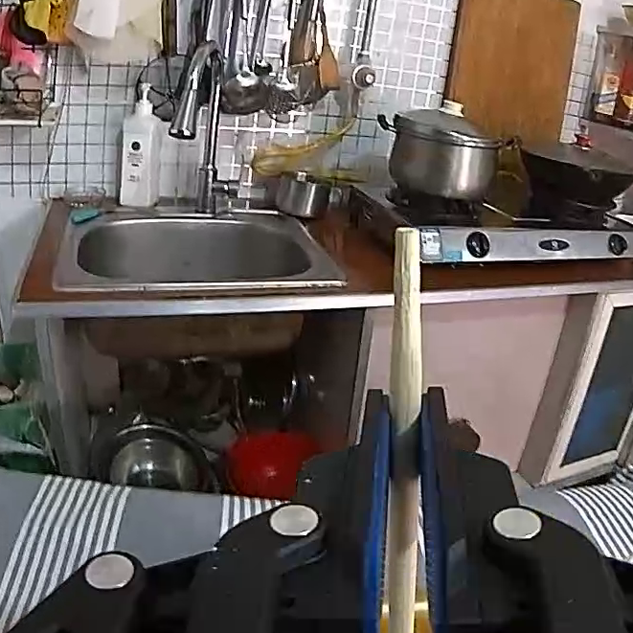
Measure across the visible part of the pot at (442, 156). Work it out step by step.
True size ≈ 21.7 cm
Opposite edges: (431, 195), (449, 100)
Size in the image = sqrt((449 - 431)^2 + (195 - 100)^2) = 97 px
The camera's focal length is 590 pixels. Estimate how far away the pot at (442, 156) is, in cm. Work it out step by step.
Depth = focal length * true size / size in the image = 590 * 21.7 / 97 = 132.0 cm
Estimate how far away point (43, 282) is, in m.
0.848
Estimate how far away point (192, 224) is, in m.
1.221
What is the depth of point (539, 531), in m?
0.077
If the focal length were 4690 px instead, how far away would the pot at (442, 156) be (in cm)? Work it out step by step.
Depth = focal length * true size / size in the image = 4690 * 21.7 / 97 = 1049.2 cm
